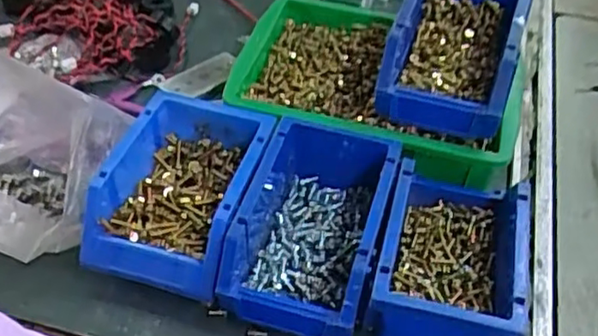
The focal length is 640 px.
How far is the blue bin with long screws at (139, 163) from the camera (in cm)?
51.5
